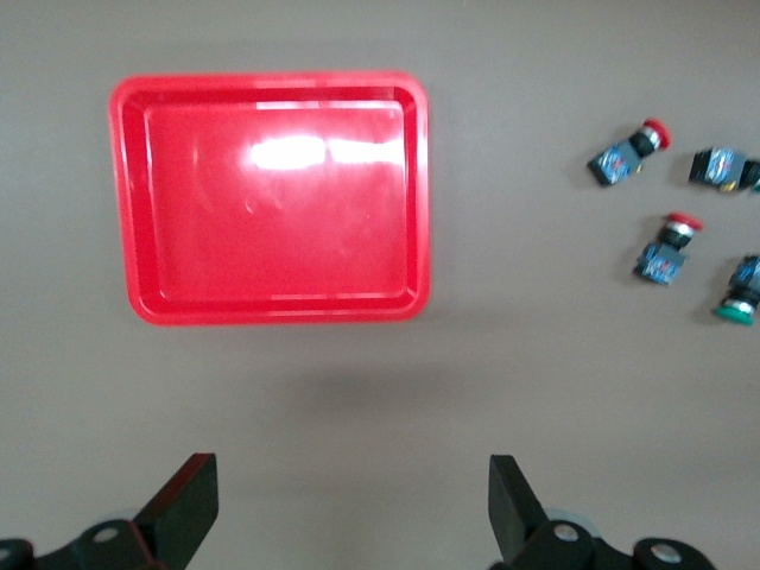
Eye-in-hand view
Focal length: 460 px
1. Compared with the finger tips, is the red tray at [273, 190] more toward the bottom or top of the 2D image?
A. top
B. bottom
A
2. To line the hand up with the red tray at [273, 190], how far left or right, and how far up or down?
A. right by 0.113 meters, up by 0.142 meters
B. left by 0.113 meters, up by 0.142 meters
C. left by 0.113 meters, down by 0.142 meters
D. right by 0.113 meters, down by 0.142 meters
B
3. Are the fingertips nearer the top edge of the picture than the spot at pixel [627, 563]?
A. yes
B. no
A
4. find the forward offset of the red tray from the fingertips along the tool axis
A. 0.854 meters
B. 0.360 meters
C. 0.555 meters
B
